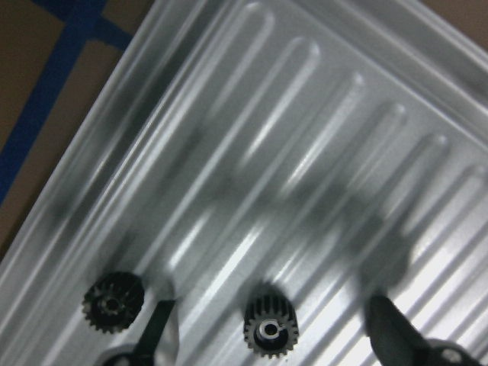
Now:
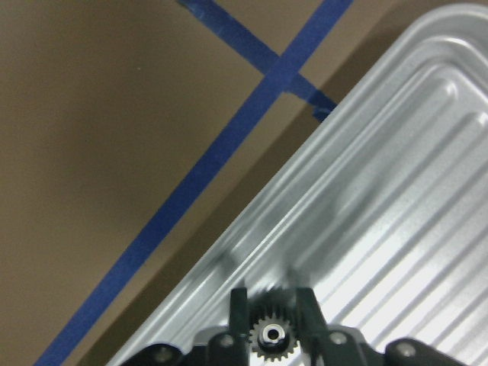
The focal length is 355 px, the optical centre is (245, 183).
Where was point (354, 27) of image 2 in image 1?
out of view
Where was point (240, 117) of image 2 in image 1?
[47, 75]
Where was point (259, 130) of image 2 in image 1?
[70, 86]
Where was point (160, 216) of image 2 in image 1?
out of view
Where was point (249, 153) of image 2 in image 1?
[64, 114]
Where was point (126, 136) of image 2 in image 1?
out of view
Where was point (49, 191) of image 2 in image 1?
out of view
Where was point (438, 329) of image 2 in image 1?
[299, 287]
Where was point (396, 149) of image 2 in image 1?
[221, 90]
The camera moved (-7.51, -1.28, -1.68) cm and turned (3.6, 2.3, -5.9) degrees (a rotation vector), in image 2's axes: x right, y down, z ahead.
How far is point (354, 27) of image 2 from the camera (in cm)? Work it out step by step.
In image 1: out of view, so can't triangulate
Estimated depth ≈ 14.7 cm
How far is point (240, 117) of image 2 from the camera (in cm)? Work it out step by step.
In image 1: (47, 75)
Lens distortion: small
Without the rotation = (47, 75) rotated by (-3.6, -2.3, 5.9) degrees = (43, 76)
Parallax in x = 43 - 240 = -197 px
Pixels from centre = 43 - 245 = -202 px
Depth = (focal length · move right - pixels from centre · move ahead) / parallax = (355 · (-7.51) - (-202) · (-1.68)) / (-197) = (-2666.05 - 339.36) / (-197) = -3005.41 / (-197) = 15.3 cm
